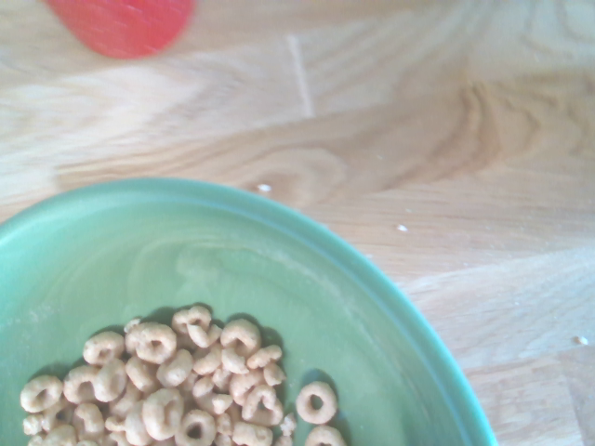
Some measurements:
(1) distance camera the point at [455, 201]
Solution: 30.9 centimeters
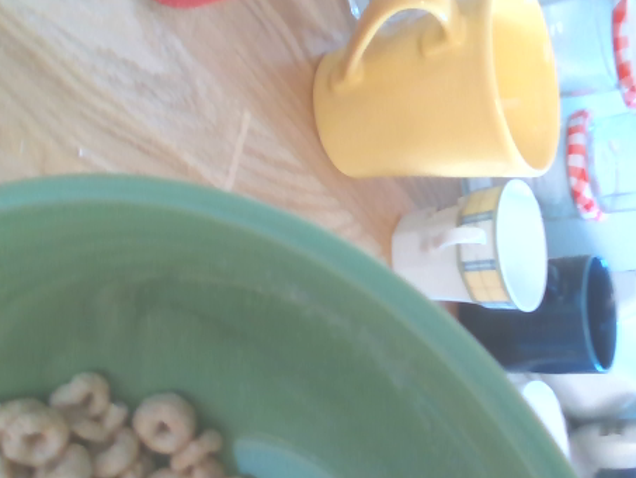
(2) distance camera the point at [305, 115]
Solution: 46.4 centimeters
